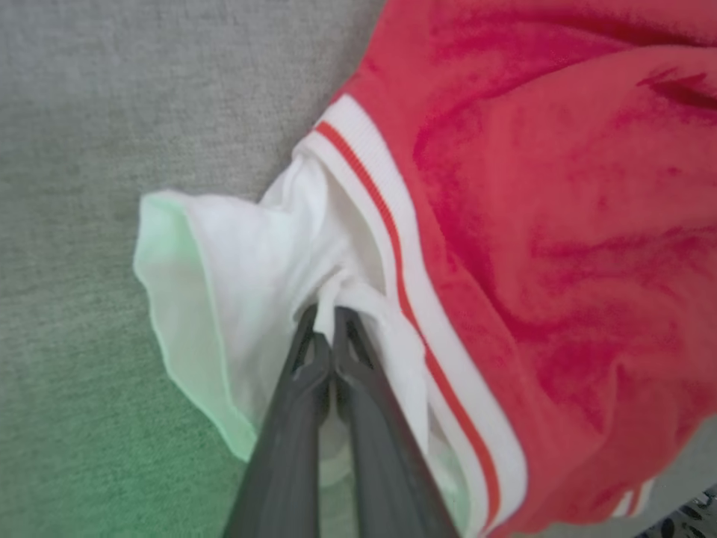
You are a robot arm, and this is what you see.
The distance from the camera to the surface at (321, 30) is 130 mm.
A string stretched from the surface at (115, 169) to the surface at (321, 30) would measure 88 mm.
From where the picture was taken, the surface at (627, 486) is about 166 mm away.
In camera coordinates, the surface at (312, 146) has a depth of 111 mm.
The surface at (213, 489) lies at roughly 106 mm from the camera.
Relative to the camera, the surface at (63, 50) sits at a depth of 102 mm.
